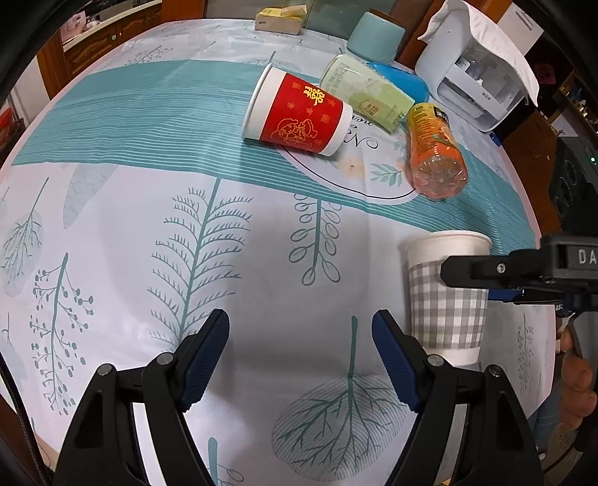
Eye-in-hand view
Prompt: Is the surface at (142,177) nearer the camera than the surface at (417,144), or is it the reverse?
Options: the surface at (142,177) | the surface at (417,144)
Response: the surface at (142,177)

Prompt: Next, the distance between the surface at (417,144) and the surface at (151,265).
Options: 178 mm | 121 mm | 83 mm | 261 mm
Response: 261 mm

Prompt: Depth-wise, how much farther is the surface at (301,126) than the surface at (151,265)?
Response: 23 mm

Prompt: Which is further into the scene, the surface at (175,188) or the surface at (269,165)?
Options: the surface at (175,188) | the surface at (269,165)
Response: the surface at (269,165)

Prompt: How far away does the surface at (369,276) sit from the point where this was shot?
Options: 165 mm | 237 mm
Response: 165 mm

Prompt: What's the distance between the surface at (175,188) and the surface at (269,165)?
Options: 79 mm | 155 mm
Response: 79 mm

